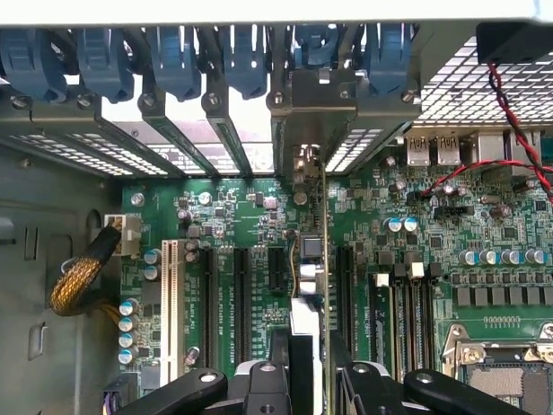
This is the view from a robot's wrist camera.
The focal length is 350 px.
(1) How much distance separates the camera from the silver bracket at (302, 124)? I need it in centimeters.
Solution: ~12.0 cm.
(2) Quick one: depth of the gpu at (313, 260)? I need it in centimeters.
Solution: ~16.0 cm.
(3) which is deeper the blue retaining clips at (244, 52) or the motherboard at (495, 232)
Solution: The motherboard.
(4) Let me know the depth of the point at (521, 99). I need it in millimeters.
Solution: ~152 mm.
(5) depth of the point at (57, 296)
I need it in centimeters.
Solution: ~14.8 cm.
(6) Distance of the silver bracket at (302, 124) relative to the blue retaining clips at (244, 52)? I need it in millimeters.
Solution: ~33 mm.
